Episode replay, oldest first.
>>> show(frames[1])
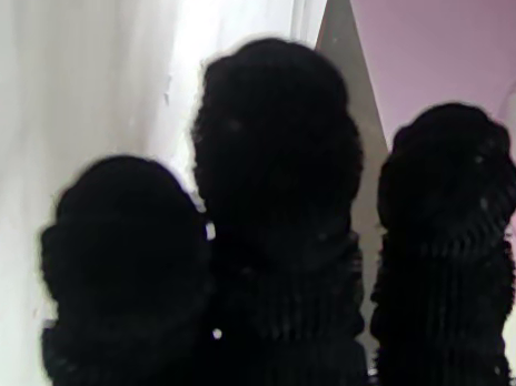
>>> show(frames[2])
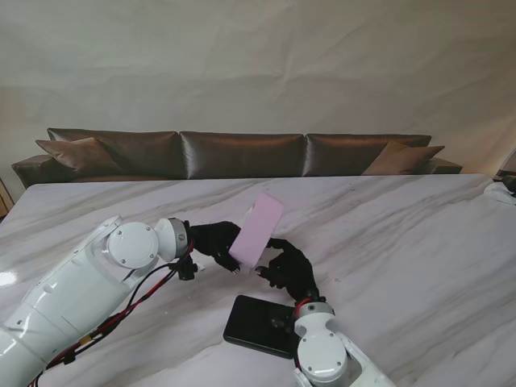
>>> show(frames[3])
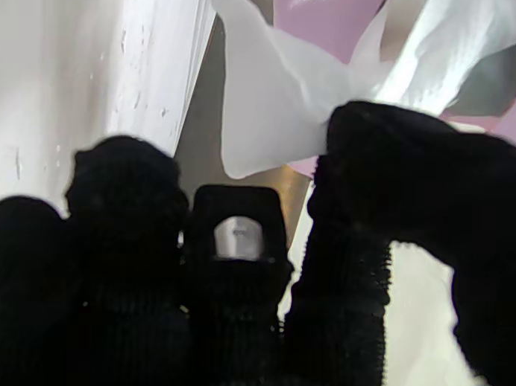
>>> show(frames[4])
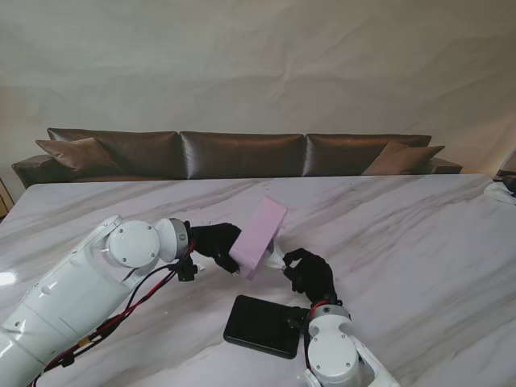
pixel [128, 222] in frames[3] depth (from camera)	0.080 meters
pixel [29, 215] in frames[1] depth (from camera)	0.215 meters
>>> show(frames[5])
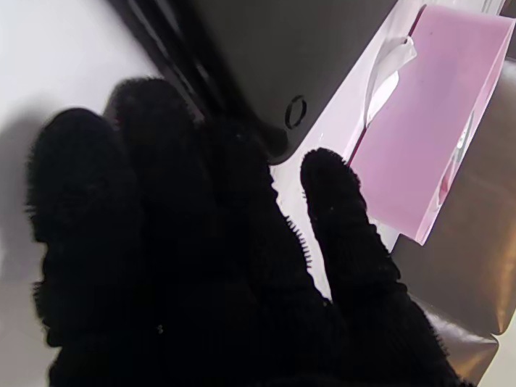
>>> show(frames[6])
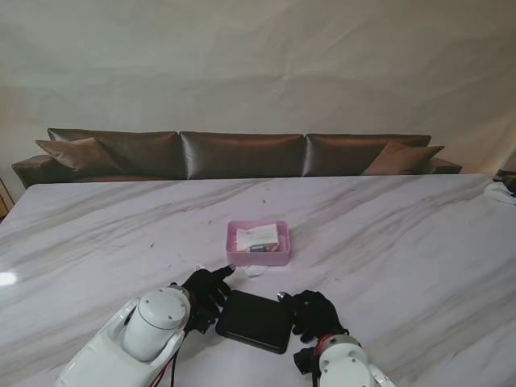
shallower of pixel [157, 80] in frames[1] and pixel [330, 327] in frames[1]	pixel [330, 327] in frames[1]
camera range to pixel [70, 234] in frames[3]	0.079 meters
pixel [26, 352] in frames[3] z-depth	0.074 meters
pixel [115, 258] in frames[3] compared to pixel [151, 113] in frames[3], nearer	pixel [115, 258] in frames[3]
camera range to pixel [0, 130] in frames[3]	0.163 meters
